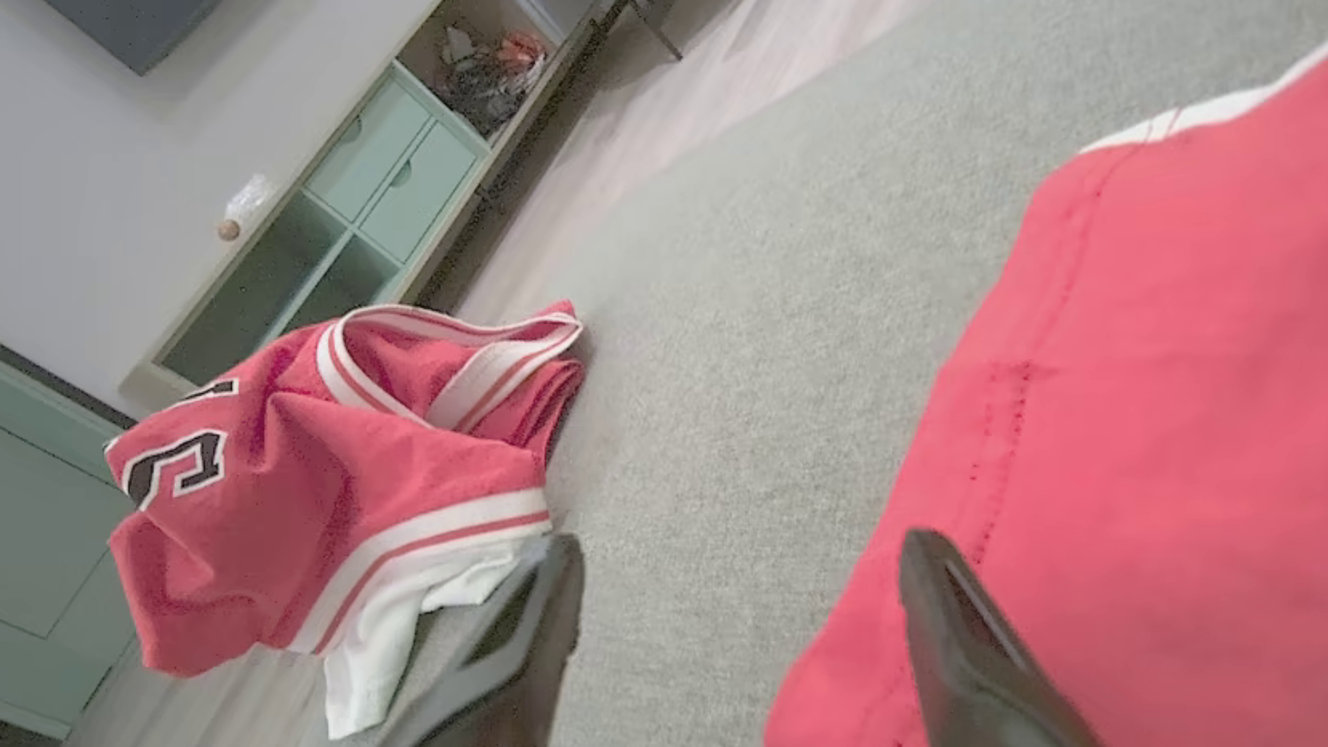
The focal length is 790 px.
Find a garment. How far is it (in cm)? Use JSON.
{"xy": [330, 481], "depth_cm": 32.0}
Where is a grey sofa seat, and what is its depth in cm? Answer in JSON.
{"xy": [779, 276], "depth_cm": 27.6}
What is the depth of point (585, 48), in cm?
284.0
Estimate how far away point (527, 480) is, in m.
0.283
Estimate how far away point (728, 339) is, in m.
0.278
